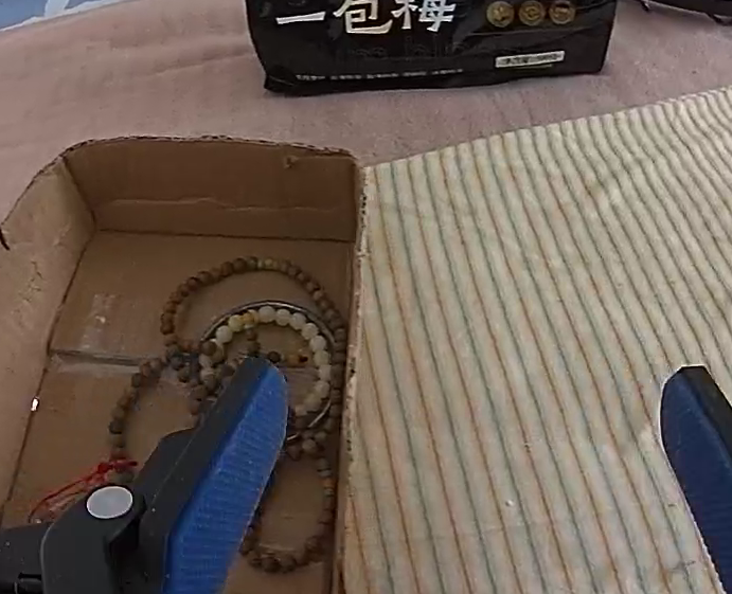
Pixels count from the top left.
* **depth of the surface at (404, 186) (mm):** 354
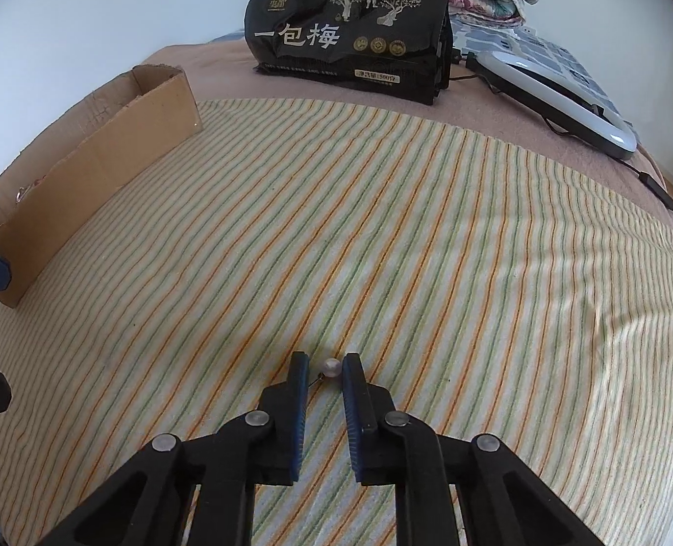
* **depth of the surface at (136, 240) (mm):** 166
